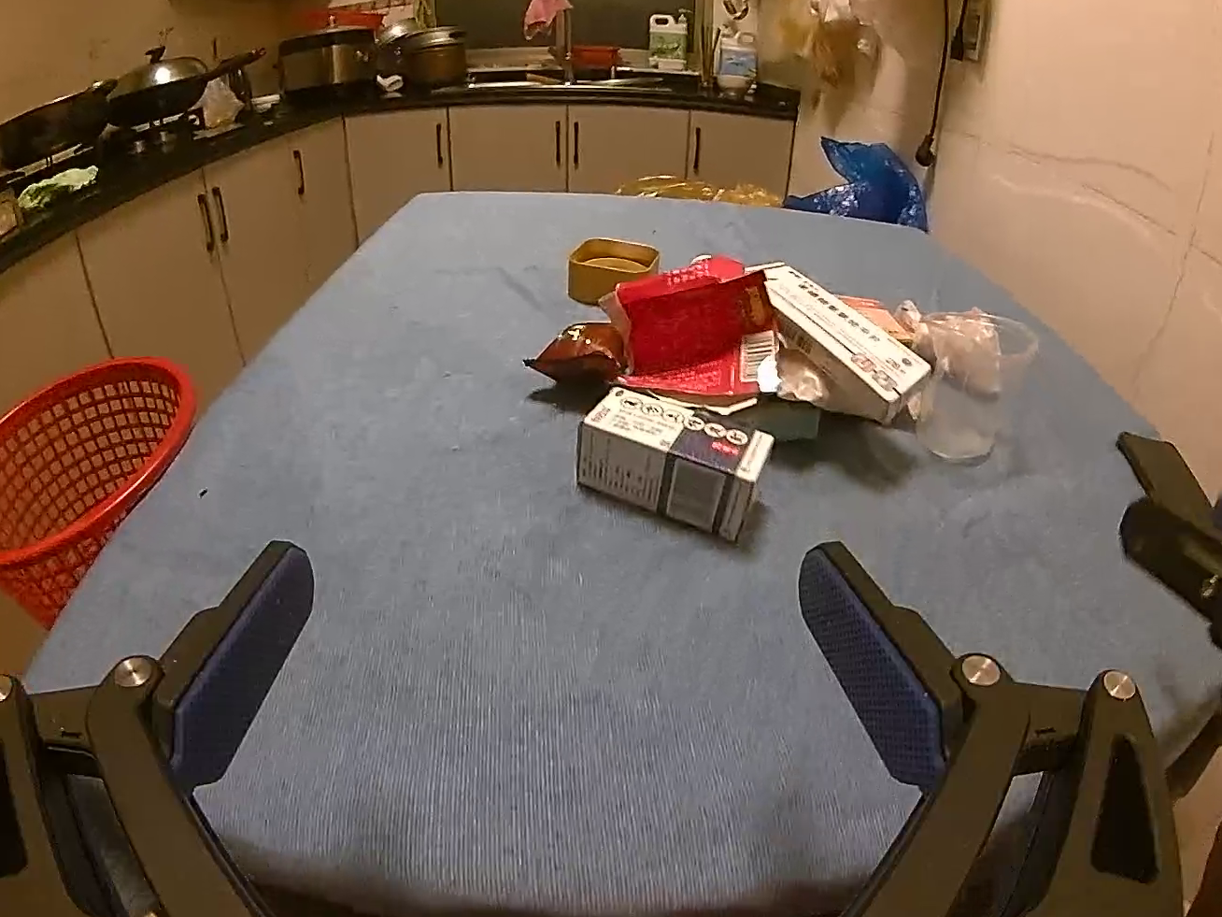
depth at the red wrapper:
28.9 centimetres.
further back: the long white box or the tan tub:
The tan tub.
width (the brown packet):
3.2 centimetres.
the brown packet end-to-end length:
4.5 centimetres.
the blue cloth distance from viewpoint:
16.6 centimetres.
